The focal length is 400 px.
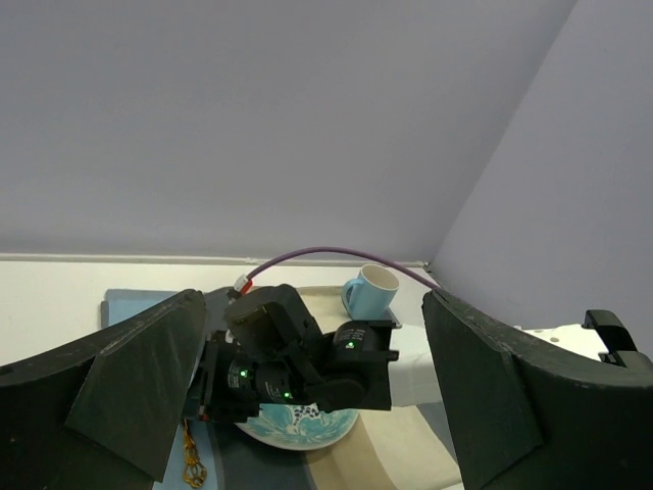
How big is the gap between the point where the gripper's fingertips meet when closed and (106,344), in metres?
0.074

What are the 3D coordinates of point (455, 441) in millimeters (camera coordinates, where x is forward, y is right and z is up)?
(117, 37, -56)

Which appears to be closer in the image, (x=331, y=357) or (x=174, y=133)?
(x=331, y=357)

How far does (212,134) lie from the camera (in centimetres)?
68.3

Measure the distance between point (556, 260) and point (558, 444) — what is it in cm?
92.1

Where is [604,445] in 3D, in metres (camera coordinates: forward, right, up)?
(0.057, 0.040, -0.028)

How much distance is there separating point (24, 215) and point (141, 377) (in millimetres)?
695

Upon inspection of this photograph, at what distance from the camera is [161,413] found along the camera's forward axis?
113 mm

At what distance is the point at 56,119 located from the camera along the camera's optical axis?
57.5cm

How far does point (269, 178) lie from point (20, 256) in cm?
43.7

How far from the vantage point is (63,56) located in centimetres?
53.6

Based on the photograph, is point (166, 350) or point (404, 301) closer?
point (166, 350)

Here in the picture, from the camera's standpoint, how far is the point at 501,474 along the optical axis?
86 millimetres

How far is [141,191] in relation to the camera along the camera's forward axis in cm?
68.8

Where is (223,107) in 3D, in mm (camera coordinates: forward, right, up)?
(664, -176, 239)

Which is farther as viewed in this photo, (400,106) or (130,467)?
(400,106)

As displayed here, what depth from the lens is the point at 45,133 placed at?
1.899 feet

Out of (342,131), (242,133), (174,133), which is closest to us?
(174,133)

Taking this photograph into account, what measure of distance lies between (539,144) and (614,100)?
16.0 cm

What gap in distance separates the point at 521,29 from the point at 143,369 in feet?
3.187

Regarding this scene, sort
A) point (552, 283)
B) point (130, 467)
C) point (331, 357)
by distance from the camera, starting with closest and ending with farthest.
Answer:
point (130, 467), point (331, 357), point (552, 283)

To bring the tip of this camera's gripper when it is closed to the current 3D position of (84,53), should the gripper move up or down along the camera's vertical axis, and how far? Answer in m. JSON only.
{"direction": "up", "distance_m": 0.288}

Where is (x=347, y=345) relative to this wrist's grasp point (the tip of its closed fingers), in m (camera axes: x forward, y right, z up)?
(0.221, 0.022, -0.071)

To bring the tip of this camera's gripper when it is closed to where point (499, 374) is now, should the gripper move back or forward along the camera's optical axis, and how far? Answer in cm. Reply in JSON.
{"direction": "back", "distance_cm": 6.4}

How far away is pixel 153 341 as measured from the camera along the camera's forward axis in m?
0.108

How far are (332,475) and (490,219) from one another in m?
0.740

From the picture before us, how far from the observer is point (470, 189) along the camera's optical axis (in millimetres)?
1049
